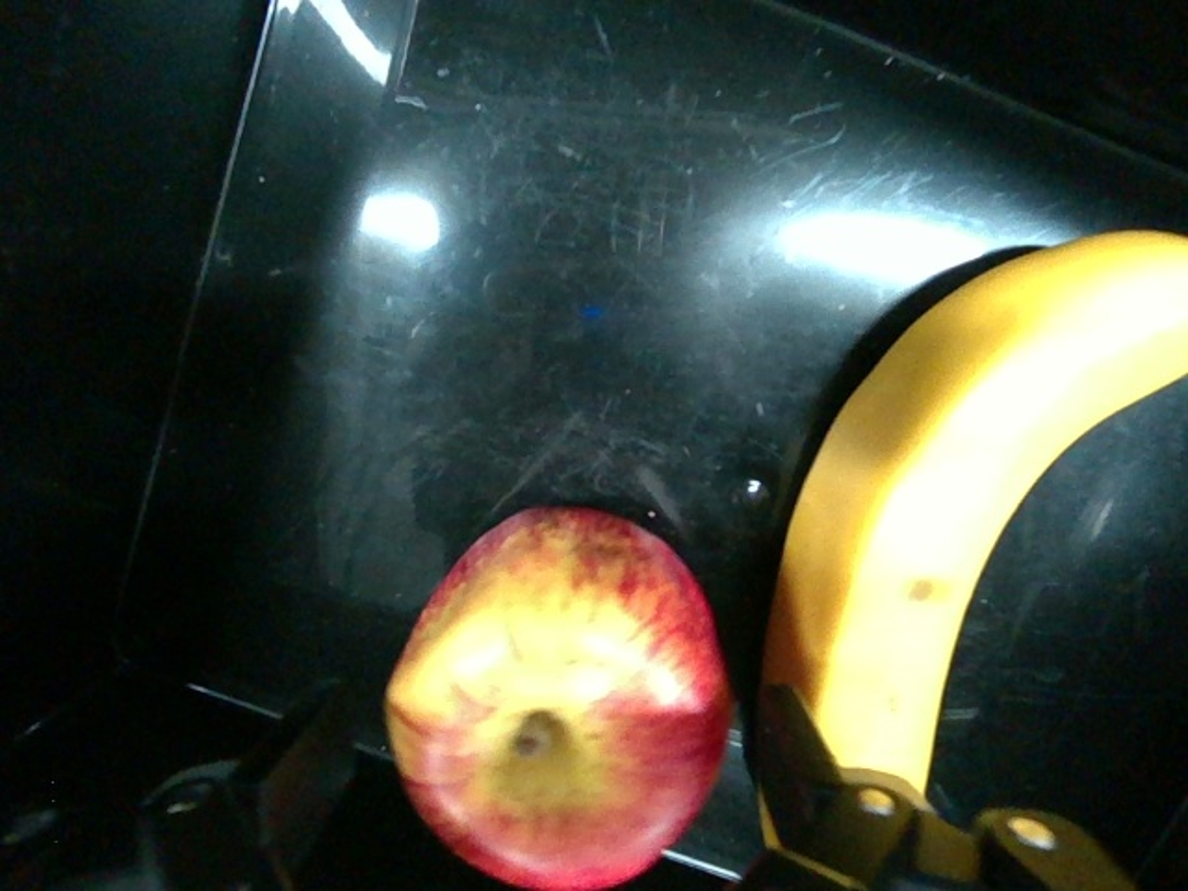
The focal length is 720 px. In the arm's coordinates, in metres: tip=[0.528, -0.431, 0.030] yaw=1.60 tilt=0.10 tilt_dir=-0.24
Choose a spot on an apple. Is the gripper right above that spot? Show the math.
Apple: pixel (555, 698)
Spot straight below the gripper: (554, 725)
Gap right in the image: about 0.004 m
Gap up in the image: about 0.023 m
Image right, in the arm's axes = (cos(yaw), sin(yaw)) = (cos(1.60), sin(1.60)) = (-0.029, 1.000)
Image up, in the arm's axes = (-sin(yaw), cos(yaw)) = (-1.000, -0.029)
Move = gap right * image right + gap up * image up = 0.004 * (-0.029, 1.000) + 0.023 * (-1.000, -0.029) = (-0.023, 0.003) m
Target = tip + move = (0.528, -0.431) + (-0.023, 0.003) = (0.505, -0.428) m
Distance to move = sqrt((-0.023)^2 + 0.003^2) = 0.023 m
Lined up (within 0.02 m)? 0.023 >= 0.02, so no
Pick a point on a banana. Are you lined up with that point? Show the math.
Banana: pixel (929, 541)
Spot straight below the gripper: (554, 725)
Gap right in the image: about 0.078 m
Gap up in the image: about 0.045 m
Image right, in the arm's axes = (cos(yaw), sin(yaw)) = (cos(1.60), sin(1.60)) = (-0.029, 1.000)
Image up, in the arm's axes = (-sin(yaw), cos(yaw)) = (-1.000, -0.029)
Move = gap right * image right + gap up * image up = 0.078 * (-0.029, 1.000) + 0.045 * (-1.000, -0.029) = (-0.047, 0.077) m
Target = tip + move = (0.528, -0.431) + (-0.047, 0.077) = (0.481, -0.354) m
Distance to move = sqrt((-0.047)^2 + 0.077^2) = 0.090 m
Lined up (within 0.02 m)? 0.090 >= 0.02, so no
